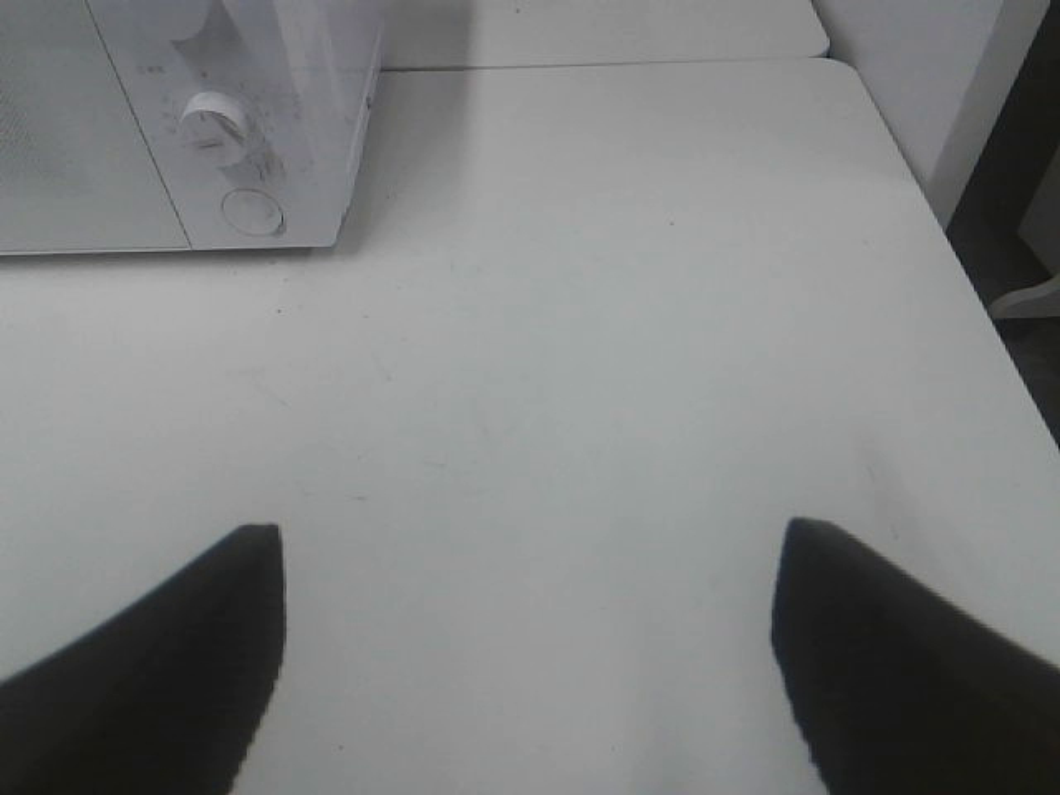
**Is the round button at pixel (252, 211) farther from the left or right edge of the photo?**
Right.

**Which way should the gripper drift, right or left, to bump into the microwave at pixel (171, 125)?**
Left.

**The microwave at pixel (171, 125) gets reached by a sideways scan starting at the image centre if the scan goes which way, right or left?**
Left.

